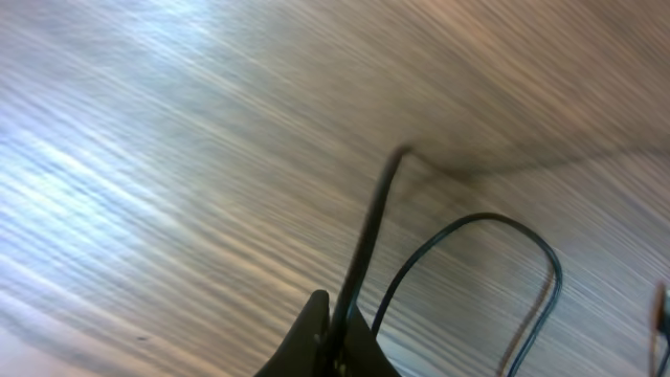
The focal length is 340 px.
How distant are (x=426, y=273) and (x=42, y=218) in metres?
0.192

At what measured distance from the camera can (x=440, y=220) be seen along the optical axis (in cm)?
17.8

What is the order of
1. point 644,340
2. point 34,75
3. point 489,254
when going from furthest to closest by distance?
point 644,340
point 489,254
point 34,75

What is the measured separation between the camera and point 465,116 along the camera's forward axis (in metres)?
0.164

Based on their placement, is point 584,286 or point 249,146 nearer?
point 249,146

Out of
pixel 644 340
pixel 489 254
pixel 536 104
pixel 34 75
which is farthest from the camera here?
pixel 644 340

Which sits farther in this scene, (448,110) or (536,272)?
(536,272)

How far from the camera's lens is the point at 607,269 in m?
0.197

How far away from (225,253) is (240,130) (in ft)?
0.206

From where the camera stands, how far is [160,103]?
14.9cm

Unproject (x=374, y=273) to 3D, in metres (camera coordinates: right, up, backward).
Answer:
(0.021, -0.045, -0.183)

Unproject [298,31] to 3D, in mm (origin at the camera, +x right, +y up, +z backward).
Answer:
(-16, 68, -147)

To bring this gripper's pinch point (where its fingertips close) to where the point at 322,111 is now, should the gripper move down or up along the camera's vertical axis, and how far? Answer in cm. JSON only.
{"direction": "up", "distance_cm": 7.0}

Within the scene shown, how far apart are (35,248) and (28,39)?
0.095 metres

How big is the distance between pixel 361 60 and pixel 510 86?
0.073 m

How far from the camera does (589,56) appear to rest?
0.162 meters

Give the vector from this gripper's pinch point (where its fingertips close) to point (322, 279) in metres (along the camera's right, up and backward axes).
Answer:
(-0.006, -0.014, -0.085)

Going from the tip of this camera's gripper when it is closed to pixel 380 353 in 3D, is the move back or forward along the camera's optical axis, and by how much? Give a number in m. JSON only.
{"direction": "back", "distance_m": 0.033}

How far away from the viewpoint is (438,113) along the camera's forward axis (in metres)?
0.162

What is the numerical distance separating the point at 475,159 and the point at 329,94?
0.263ft

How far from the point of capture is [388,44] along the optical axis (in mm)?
152

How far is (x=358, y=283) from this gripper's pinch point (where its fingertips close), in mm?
91

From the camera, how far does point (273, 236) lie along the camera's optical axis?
0.562 feet

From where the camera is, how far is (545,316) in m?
0.202

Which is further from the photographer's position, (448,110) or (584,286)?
(584,286)

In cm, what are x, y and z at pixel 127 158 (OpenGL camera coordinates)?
(-9.5, 1.4, -15.4)
